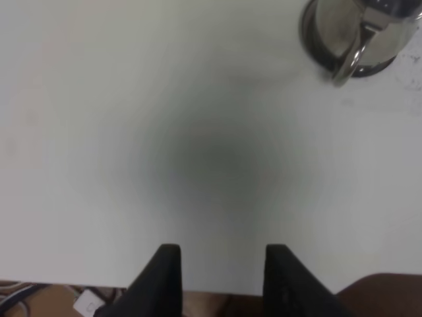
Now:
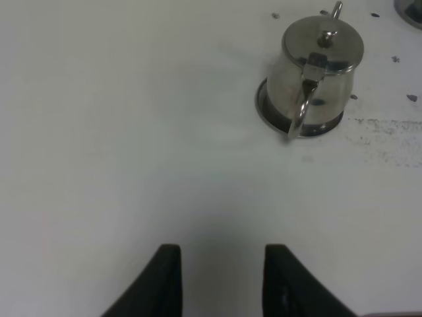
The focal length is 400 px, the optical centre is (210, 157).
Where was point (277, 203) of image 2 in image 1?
[307, 152]
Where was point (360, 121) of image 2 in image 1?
[415, 59]
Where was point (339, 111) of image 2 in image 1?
[396, 53]
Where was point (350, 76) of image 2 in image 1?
[419, 20]
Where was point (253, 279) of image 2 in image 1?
[272, 227]
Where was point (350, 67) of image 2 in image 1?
[420, 15]
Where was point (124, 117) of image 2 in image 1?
[149, 34]
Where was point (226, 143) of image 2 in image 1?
[260, 77]
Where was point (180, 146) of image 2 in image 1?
[210, 77]
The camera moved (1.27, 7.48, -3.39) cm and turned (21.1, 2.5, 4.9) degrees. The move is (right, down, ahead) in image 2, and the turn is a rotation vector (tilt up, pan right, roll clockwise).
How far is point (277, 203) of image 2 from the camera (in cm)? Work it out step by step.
Same point in image 1: (307, 152)
Lens distortion: small
Without the rotation = (307, 152) rotated by (-21.1, -2.5, -4.9) degrees = (300, 296)
Shift in y = 296 - 203 = 93 px
Pixels from centre = 296 - 157 = 139 px
Depth = (focal length * move down - pixels from centre * move ahead) / shift = (400 * 7.48 - 139 * (-3.39)) / 93 = (2992 - (-471.21)) / 93 = 3463.21 / 93 = 37.2 cm
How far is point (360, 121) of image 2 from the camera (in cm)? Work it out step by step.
Same point in image 1: (415, 59)
Lens distortion: small
Without the rotation = (415, 59) rotated by (-21.1, -2.5, -4.9) degrees = (386, 193)
Shift in y = 193 - 121 = 72 px
Pixels from centre = 193 - 157 = 36 px
Depth = (focal length * move down - pixels from centre * move ahead) / shift = (400 * 7.48 - 36 * (-3.39)) / 72 = (2992 - (-122.04)) / 72 = 3114.04 / 72 = 43.3 cm
